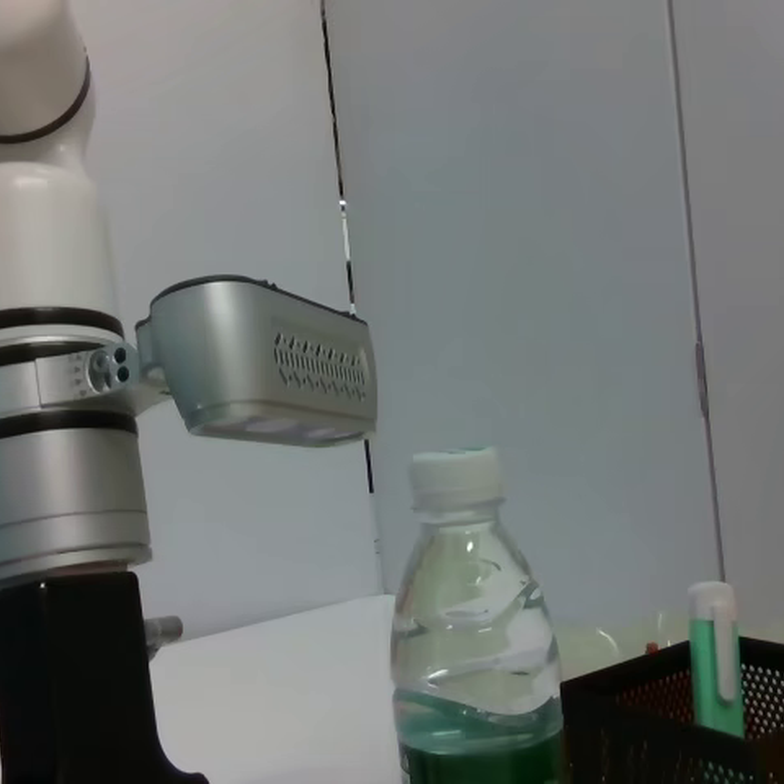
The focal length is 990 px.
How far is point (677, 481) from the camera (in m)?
0.666
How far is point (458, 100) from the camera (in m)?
0.809
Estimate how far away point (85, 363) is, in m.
0.313
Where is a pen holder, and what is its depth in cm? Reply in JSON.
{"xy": [748, 719], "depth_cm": 32.6}
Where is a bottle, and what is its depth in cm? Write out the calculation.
Pixel: (463, 652)
Edges: (393, 623), (548, 615)
Apparent size = √((548 - 393)² + (623 - 615)²) = 155 px
Physical size ≈ 5.4 cm
Distance from the camera = focal length × physical size / apparent size = 990 × 5.4 / 155 = 34.5 cm
